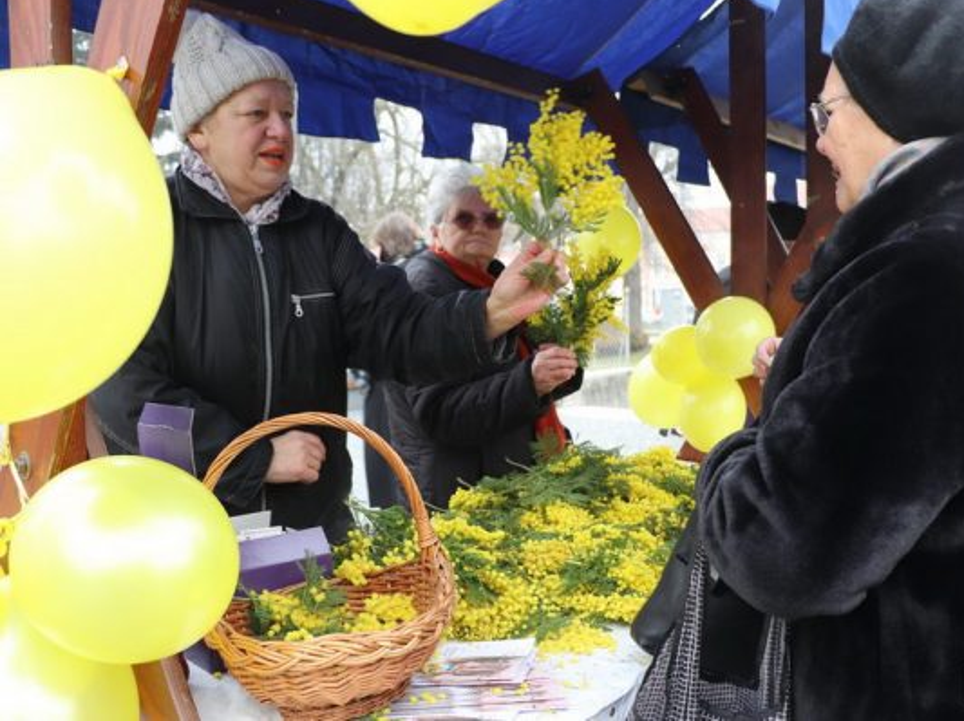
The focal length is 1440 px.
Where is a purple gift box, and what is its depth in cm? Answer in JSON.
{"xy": [283, 559], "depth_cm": 186.0}
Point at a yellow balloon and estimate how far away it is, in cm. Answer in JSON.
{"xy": [123, 559], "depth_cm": 149.8}
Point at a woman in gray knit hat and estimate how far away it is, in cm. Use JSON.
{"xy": [281, 295], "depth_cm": 236.7}
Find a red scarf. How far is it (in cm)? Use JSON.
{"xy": [525, 349], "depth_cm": 298.2}
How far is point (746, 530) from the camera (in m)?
1.591
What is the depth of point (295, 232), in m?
2.424
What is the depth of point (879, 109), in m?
1.647
